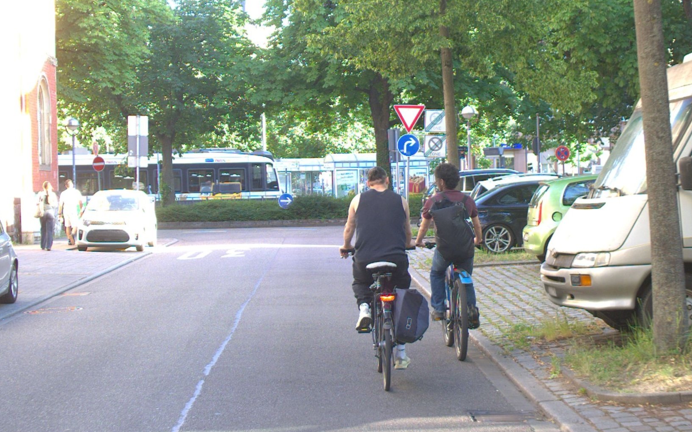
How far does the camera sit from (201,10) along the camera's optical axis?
56293 millimetres

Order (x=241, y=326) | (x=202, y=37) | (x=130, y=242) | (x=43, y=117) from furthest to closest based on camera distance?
(x=202, y=37)
(x=43, y=117)
(x=130, y=242)
(x=241, y=326)

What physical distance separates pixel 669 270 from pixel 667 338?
0.51 m

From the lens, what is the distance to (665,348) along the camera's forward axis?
1083 cm

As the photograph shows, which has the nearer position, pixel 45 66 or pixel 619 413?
pixel 619 413

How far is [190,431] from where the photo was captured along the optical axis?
31.3 ft

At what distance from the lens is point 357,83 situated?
56.2m

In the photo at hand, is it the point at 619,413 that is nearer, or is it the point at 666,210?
the point at 619,413

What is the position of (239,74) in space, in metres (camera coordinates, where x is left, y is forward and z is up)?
(4.12, 55.97, 5.43)

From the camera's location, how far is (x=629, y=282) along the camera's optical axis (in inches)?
481

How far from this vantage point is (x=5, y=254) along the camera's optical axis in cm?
1870

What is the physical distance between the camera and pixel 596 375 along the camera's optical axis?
10954 millimetres

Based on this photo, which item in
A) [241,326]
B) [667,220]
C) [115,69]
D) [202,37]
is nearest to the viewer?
[667,220]

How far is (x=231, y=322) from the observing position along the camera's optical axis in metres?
16.5

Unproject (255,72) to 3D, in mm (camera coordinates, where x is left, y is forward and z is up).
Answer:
(3374, 53904, 5315)

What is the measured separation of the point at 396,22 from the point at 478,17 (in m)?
1.64

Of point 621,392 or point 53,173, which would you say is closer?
point 621,392

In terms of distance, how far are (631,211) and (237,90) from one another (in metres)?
44.2

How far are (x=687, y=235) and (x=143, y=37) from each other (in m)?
38.7

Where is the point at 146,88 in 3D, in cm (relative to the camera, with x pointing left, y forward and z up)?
(812, 5898, 518)

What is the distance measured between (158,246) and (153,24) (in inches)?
564

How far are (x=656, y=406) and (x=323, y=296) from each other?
10701mm

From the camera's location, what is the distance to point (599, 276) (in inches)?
487
